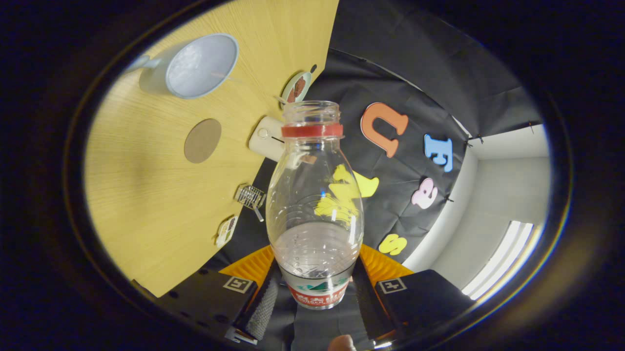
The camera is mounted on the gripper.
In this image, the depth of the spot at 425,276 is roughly 62 mm.
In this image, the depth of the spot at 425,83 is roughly 662 mm.
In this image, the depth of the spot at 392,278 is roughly 73 mm.
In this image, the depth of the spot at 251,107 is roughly 375 mm.
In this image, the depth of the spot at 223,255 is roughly 858 mm.
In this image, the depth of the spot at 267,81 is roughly 349 mm.
